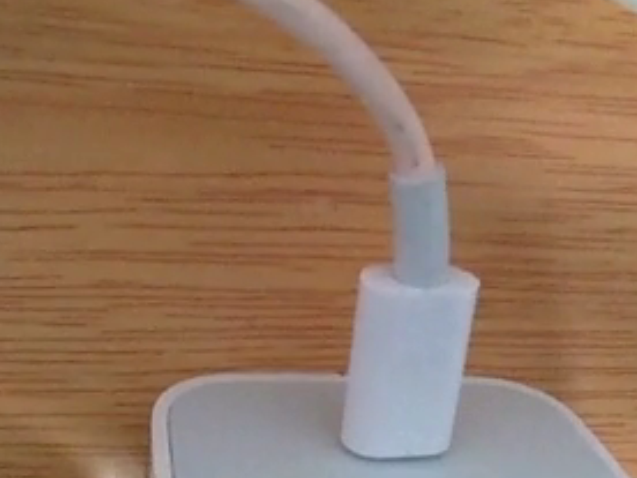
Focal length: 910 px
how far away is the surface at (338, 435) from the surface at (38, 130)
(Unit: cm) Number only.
3.8
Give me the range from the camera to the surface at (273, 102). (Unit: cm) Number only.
8.3
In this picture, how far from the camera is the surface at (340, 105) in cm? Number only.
8.4
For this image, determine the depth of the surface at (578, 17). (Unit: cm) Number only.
8.6
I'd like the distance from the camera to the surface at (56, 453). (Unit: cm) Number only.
9.1
